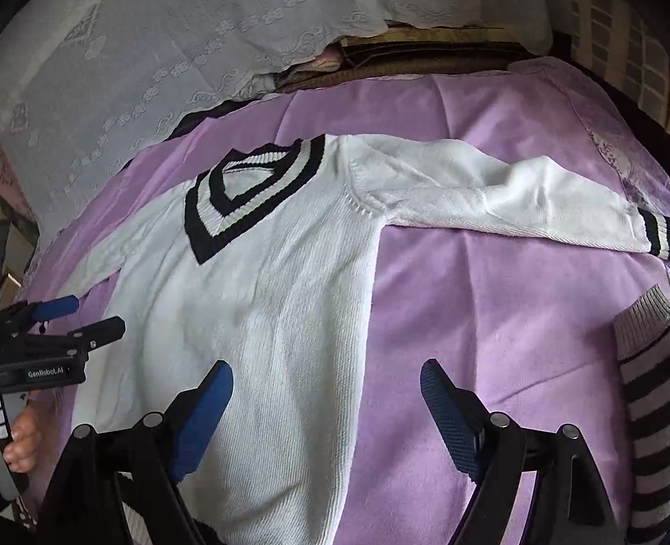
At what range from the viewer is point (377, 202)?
0.765 feet

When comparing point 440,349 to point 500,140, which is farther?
point 500,140

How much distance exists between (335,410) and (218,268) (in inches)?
6.76

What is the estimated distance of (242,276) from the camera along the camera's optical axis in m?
0.235

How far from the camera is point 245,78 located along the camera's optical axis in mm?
528

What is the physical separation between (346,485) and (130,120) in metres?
0.910

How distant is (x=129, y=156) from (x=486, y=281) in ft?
2.965

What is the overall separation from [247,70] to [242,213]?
48.8cm

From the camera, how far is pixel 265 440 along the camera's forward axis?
148 millimetres

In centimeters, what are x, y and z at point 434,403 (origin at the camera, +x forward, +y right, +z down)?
(9.2, 3.8, 4.9)

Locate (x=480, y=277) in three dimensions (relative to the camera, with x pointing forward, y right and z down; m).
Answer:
(0.177, 0.103, 0.002)

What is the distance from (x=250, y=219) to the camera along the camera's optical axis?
0.278 m

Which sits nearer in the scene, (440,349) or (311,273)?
(440,349)

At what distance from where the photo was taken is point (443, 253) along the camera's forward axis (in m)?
0.197

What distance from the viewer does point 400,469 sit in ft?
0.392

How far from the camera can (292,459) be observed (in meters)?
0.138

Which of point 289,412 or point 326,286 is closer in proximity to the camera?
point 289,412

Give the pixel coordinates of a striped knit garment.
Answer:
[655,411]
